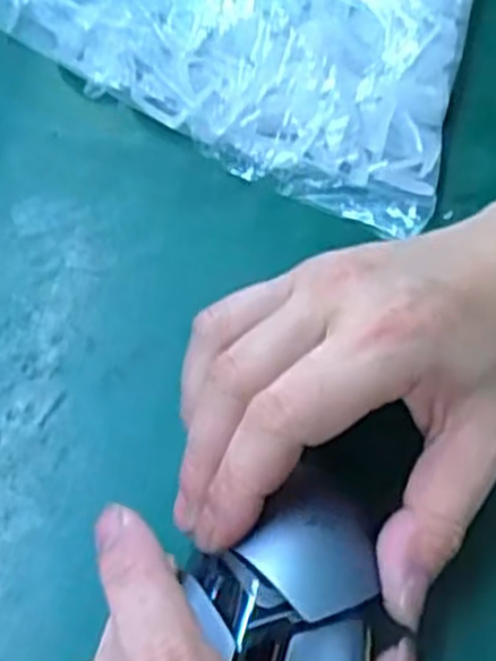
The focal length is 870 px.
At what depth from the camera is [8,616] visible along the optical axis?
0.953 ft

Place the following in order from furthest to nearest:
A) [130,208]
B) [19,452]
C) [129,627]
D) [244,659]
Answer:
[130,208] > [19,452] > [244,659] > [129,627]

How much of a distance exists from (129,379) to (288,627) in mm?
120

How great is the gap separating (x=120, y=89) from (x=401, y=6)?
0.15 m

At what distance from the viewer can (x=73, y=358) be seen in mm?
342

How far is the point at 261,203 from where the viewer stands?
38.9 centimetres

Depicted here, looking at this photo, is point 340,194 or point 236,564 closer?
point 236,564

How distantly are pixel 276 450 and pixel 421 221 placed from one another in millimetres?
163

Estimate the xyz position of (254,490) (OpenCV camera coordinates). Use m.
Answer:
(0.002, 0.046, 0.259)

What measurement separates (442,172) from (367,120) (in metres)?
0.04

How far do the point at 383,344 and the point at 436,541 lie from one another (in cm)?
6.3

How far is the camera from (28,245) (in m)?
0.37

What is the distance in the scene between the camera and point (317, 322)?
10.73 inches

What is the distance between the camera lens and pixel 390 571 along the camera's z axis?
269 millimetres

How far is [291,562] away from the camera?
0.853 feet

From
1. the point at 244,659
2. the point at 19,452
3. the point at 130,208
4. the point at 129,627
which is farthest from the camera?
the point at 130,208

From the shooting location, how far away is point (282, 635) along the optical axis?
10.05 inches

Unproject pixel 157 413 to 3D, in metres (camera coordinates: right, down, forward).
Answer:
(-0.034, 0.031, 0.331)

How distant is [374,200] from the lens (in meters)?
0.39

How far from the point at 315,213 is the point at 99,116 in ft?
0.38

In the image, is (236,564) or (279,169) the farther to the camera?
(279,169)

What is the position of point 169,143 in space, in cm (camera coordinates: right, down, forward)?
(-3.7, -8.8, 40.4)

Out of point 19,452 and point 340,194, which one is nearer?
point 19,452
